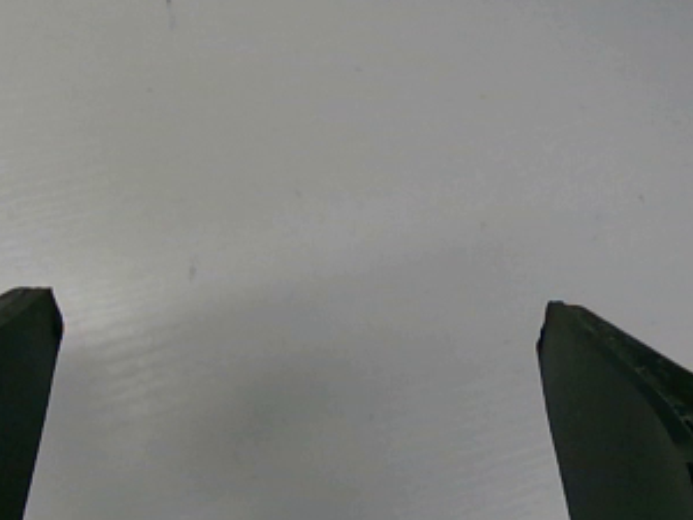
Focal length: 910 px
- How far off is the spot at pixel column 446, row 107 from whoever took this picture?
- Estimated at 37.5 centimetres.
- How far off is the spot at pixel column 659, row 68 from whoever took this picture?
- Estimated at 41.0 centimetres.
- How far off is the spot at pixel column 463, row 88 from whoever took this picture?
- Estimated at 37.9 centimetres.
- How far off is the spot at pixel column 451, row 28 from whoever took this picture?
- Estimated at 38.1 centimetres.
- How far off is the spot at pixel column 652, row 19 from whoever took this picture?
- Estimated at 41.3 centimetres.
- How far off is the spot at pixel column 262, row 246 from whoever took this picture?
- Estimated at 34.4 centimetres.
